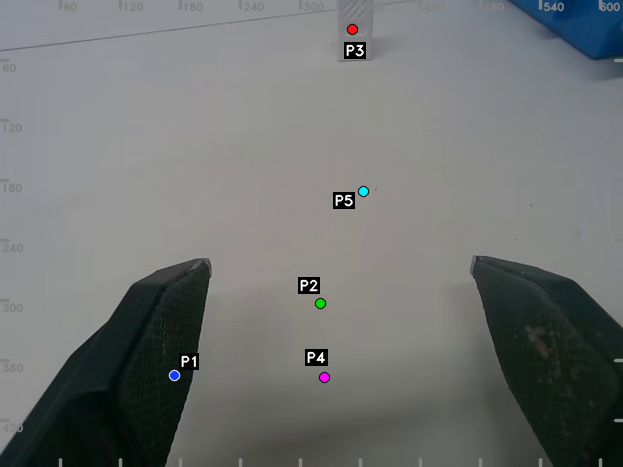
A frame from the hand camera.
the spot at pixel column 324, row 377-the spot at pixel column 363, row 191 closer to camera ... the spot at pixel column 324, row 377
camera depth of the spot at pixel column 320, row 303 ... 116 mm
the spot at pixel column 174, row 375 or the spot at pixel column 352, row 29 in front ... the spot at pixel column 174, row 375
